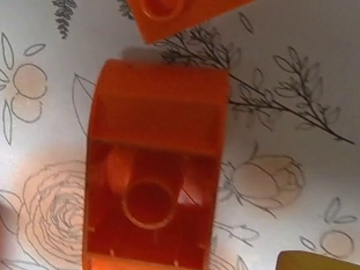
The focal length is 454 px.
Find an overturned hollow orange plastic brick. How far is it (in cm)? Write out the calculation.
Location: (152, 177)
Edge pixels: (85, 169), (217, 184)
Span in the image = √((217 - 85)² + (184 - 169)²) = 133 px
Physical span ≈ 3.1 cm
Distance = focal length · physical span / span in the image = 454 · 3.1 / 133 = 10.6 cm
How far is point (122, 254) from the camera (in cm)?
11.2
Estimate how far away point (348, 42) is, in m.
0.113
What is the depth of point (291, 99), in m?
0.119
